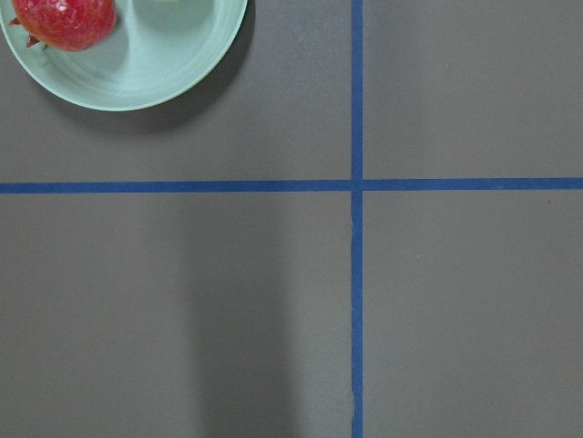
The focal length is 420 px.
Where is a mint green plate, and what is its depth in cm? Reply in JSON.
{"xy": [162, 46], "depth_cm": 38.5}
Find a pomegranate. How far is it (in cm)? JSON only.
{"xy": [67, 25], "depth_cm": 33.4}
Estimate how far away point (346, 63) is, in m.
0.380
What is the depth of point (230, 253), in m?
0.388
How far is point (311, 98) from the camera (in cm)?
38.2
